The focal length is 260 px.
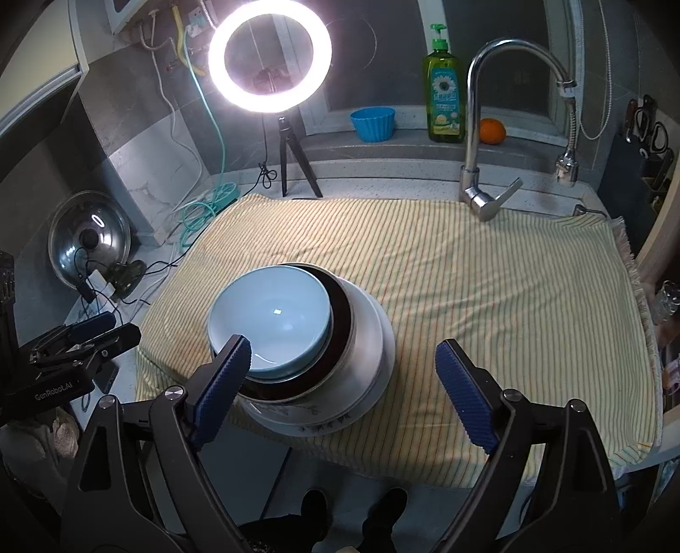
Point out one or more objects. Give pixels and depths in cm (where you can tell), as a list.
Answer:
- larger bowl [340,323]: 21.3 cm
- ring light [269,59]
- faucet [472,127]: 33.3 cm
- cloth [488,272]: 33.1 cm

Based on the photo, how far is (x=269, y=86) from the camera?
1.431ft

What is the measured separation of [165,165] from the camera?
620 mm

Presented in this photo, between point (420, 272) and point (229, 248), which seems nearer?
point (420, 272)

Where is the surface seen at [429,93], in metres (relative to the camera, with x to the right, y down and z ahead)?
(0.184, -0.373, 0.441)

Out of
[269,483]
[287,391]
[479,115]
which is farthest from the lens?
[269,483]

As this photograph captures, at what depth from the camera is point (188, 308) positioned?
0.409 meters

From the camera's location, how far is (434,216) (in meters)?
0.432

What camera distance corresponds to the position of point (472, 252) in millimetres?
361

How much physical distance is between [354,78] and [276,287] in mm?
619

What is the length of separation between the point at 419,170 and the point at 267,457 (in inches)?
45.32

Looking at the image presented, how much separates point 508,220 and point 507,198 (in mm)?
42

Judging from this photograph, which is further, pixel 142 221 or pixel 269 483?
pixel 269 483

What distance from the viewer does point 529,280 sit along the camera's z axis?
0.997 feet

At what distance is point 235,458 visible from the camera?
0.839 meters

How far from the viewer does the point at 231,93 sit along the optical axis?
429 mm

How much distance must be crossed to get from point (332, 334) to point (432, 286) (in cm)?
18.8

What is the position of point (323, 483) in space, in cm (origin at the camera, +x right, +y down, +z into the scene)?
(-7.7, 87.7, 80.9)
